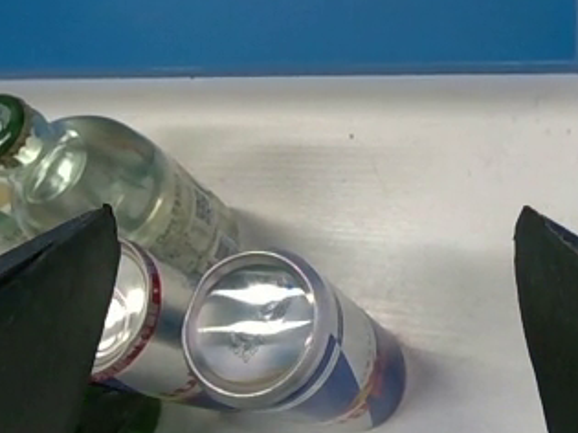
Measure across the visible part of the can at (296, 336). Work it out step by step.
Physical span: about 4.6 cm
Edge pixels: (285, 409), (309, 264)
Span in pixels = sqrt((309 - 285)^2 + (409 - 264)^2) = 147 px
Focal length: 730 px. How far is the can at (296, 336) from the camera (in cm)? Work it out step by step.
Distance = focal length * physical span / span in pixels = 730 * 4.6 / 147 = 22.8 cm
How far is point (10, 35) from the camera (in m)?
0.500
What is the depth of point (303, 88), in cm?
42.5
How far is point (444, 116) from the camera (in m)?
0.392
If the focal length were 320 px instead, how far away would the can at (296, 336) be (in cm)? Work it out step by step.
Distance = focal length * physical span / span in pixels = 320 * 4.6 / 147 = 10.0 cm
